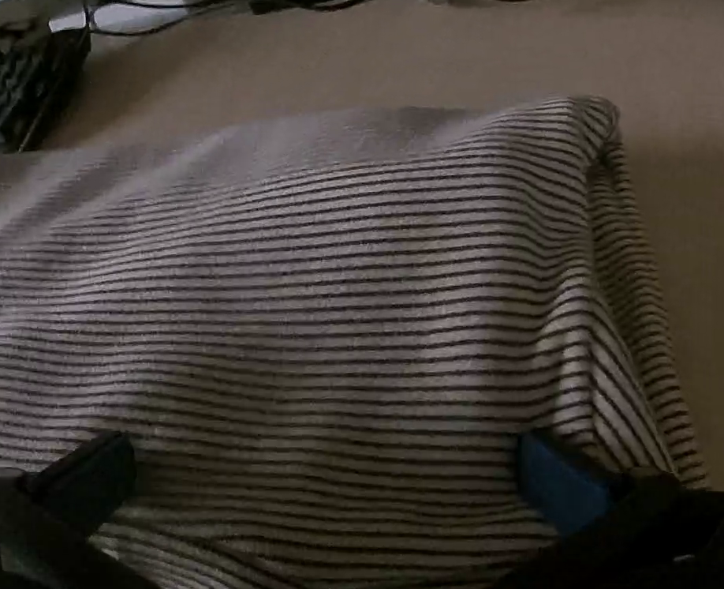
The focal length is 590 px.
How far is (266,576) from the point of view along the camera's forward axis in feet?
0.38

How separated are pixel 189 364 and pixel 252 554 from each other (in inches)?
2.43

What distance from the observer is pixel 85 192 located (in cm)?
21.2

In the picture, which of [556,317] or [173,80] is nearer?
[556,317]

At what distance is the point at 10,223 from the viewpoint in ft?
0.66

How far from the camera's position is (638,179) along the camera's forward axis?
230 mm

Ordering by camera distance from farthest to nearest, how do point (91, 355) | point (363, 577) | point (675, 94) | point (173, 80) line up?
point (173, 80)
point (675, 94)
point (91, 355)
point (363, 577)

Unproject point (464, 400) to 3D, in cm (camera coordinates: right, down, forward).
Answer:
(2.6, 2.7, 14.6)

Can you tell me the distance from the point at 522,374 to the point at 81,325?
136 mm

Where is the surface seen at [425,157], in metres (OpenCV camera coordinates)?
(0.021, -0.044, 0.186)

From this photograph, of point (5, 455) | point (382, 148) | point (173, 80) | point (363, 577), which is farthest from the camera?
point (173, 80)

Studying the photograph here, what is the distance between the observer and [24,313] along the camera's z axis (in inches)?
7.29

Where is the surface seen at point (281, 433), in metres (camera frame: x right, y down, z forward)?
(-0.020, 0.035, 0.146)

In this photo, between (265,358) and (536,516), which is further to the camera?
(265,358)

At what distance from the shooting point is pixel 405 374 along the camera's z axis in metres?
0.15

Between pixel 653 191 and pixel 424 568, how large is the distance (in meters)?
0.18

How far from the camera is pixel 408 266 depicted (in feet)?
0.54

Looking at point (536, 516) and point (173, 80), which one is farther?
point (173, 80)

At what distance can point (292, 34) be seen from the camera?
0.38 m

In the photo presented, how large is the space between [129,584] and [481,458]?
9.6cm

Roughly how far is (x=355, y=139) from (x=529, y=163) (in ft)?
0.21

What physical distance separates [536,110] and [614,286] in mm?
68

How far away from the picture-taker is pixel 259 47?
37.1 cm
